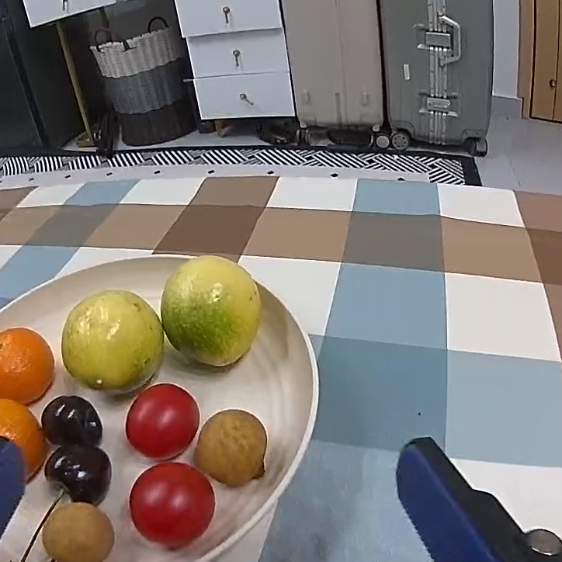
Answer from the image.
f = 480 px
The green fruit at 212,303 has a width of 5.2 cm.
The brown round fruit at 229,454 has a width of 2.9 cm.
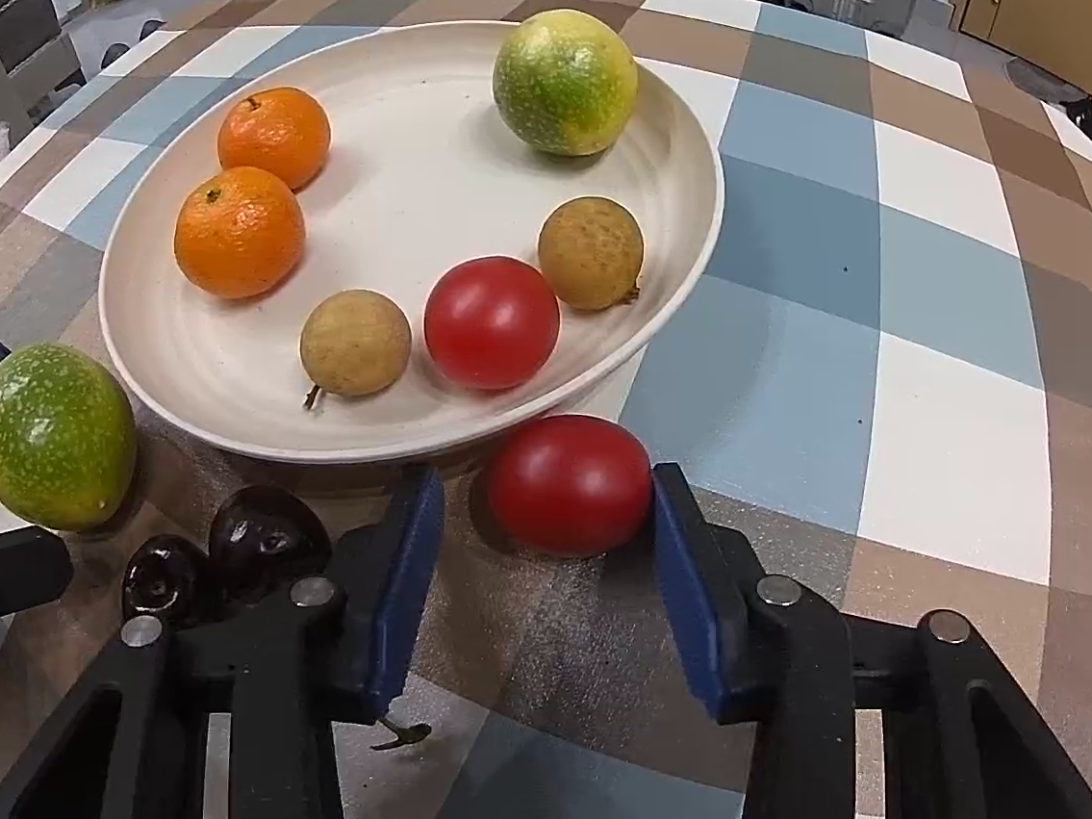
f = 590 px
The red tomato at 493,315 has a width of 3.4 cm.
